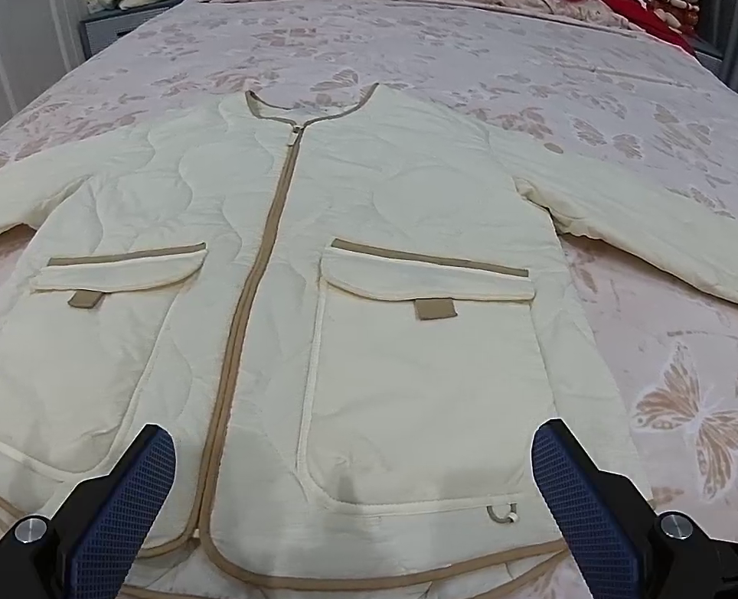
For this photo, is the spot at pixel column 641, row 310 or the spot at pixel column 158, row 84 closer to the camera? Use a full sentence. The nearer to the camera, of the spot at pixel column 641, row 310 and the spot at pixel column 158, row 84, is the spot at pixel column 641, row 310.
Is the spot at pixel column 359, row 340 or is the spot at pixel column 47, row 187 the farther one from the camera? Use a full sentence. Of the pair the spot at pixel column 359, row 340 and the spot at pixel column 47, row 187, the one farther out is the spot at pixel column 47, row 187.
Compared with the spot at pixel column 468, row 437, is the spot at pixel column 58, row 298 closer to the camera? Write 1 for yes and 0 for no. 0
